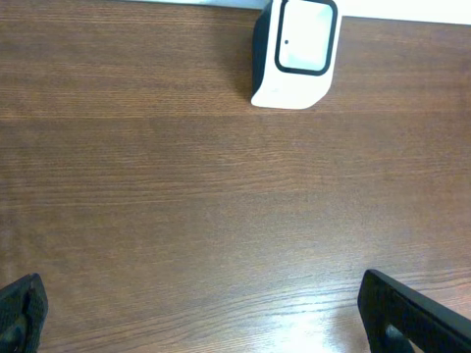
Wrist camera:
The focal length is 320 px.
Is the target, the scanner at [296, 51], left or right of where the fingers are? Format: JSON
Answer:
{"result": "right"}
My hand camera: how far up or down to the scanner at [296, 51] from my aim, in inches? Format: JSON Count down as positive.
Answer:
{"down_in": -1.6}
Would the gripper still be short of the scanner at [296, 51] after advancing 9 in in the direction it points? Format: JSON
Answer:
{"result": true}
